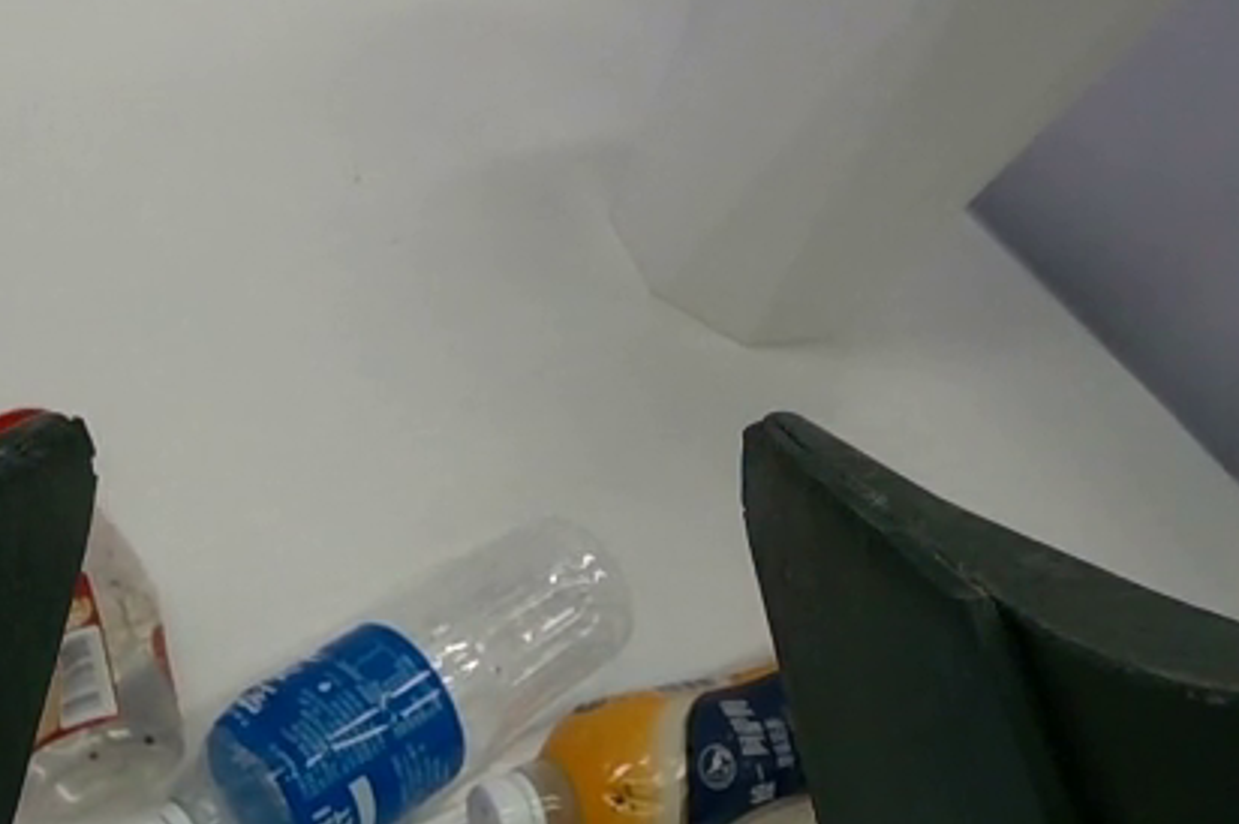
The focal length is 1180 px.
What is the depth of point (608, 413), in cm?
60.4
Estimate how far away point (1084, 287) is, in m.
0.857
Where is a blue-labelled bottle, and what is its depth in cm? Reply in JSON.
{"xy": [338, 747], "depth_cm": 38.7}
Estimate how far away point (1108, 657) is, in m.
0.068
